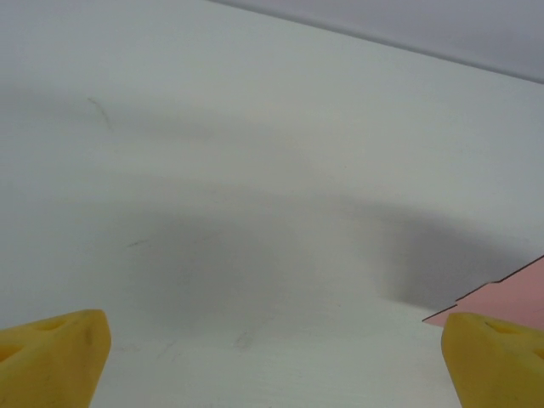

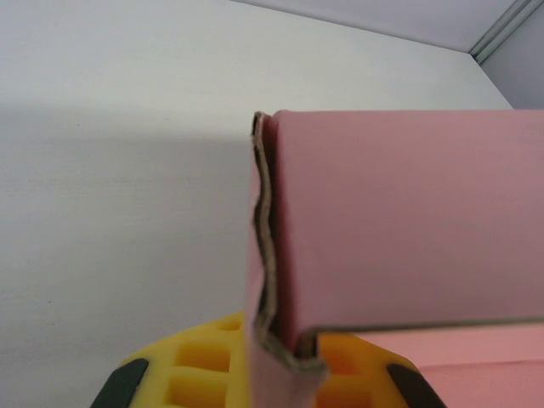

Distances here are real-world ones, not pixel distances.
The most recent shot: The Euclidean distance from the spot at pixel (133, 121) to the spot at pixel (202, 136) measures 5.6 cm.
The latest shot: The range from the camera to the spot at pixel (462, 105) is 49.1 cm.
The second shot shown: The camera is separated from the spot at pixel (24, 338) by 17.1 cm.
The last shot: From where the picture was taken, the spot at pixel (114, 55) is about 29.7 cm away.
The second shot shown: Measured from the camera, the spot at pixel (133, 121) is 26.7 cm away.
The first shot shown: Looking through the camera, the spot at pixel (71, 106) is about 28.2 cm away.
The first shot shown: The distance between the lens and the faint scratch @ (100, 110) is 28.6 cm.
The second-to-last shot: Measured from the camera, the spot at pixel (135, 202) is 25.0 cm away.
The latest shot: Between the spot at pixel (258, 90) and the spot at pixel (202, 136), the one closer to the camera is the spot at pixel (202, 136).
